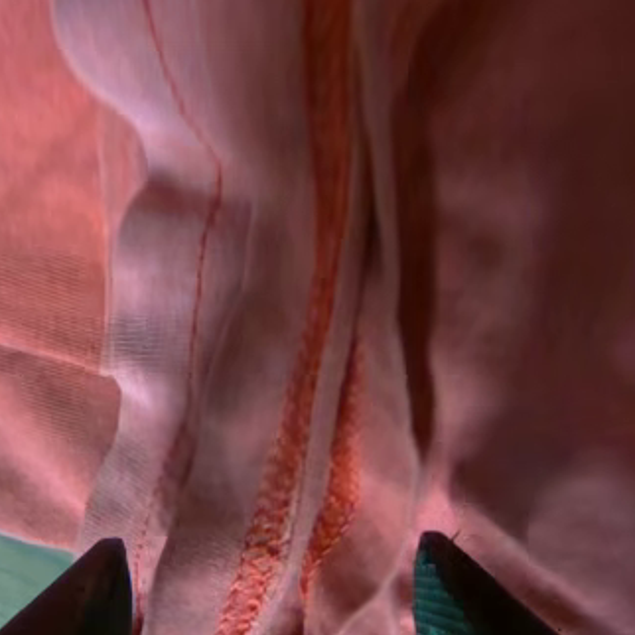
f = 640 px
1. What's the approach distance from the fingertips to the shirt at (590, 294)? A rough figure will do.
1 cm
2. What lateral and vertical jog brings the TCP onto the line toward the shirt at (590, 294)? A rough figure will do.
right 4 cm and up 4 cm
